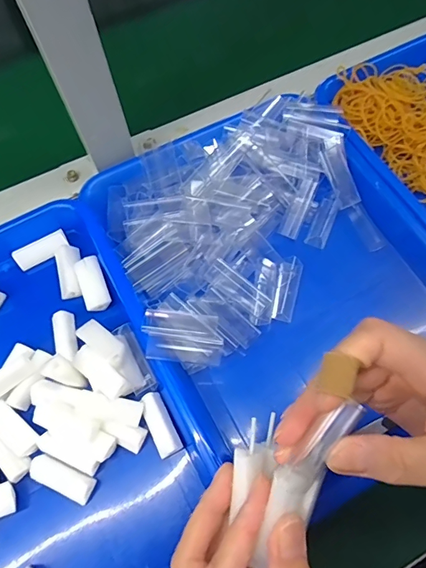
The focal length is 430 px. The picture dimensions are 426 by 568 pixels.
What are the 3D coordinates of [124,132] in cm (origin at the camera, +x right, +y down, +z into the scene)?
(-7.9, -13.6, 38.8)

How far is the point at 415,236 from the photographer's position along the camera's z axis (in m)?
0.356

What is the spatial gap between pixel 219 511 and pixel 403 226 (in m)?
0.269

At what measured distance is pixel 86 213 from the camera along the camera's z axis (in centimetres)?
37.4

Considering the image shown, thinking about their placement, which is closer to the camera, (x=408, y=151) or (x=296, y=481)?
(x=296, y=481)

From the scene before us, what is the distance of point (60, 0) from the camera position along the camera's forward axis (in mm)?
276

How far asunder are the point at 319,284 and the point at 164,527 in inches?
8.90

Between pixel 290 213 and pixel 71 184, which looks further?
pixel 71 184

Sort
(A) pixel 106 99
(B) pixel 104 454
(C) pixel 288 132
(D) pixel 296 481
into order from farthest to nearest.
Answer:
1. (C) pixel 288 132
2. (A) pixel 106 99
3. (B) pixel 104 454
4. (D) pixel 296 481

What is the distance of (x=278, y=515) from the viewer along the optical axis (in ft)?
0.694

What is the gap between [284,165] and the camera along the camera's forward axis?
38.7 cm

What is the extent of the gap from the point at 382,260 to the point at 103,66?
0.280 m

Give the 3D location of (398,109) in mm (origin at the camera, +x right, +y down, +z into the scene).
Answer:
(183, -171, 418)

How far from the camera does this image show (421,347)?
0.207 metres

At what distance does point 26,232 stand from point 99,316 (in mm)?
107

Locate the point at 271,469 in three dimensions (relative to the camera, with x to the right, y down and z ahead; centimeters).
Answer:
(3.2, 10.2, 23.2)

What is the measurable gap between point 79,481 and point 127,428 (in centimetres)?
4.9

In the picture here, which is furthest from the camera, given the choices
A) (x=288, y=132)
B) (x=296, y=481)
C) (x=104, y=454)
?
(x=288, y=132)

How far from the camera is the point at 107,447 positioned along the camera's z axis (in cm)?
30.8

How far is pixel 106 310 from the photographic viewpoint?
36.2cm

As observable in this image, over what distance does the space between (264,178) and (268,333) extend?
140 millimetres

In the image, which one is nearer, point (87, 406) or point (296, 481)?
point (296, 481)

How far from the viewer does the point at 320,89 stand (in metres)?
0.426
